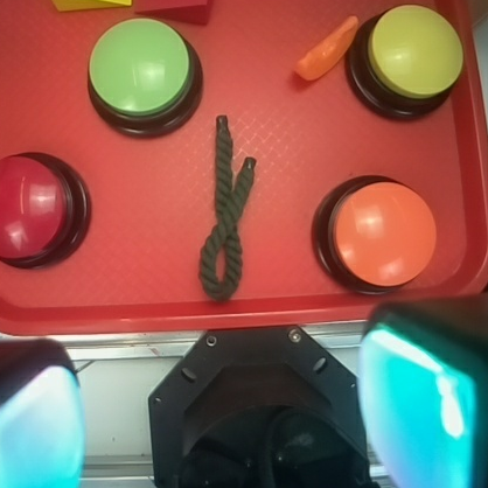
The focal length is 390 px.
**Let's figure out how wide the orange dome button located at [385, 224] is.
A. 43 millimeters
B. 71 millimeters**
B. 71 millimeters

